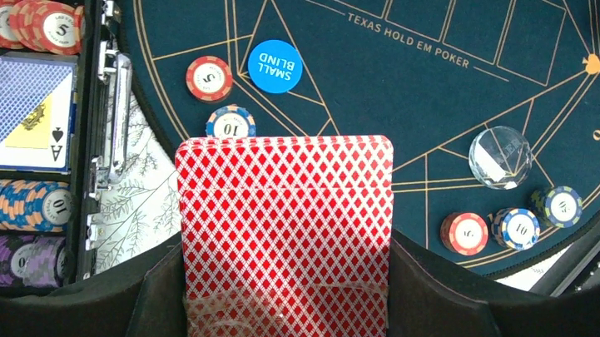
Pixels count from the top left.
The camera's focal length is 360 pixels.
camera range to the blue chip @ x=275, y=65 ... 32.9cm
width (the blue chip @ x=275, y=65) ... 5.0cm
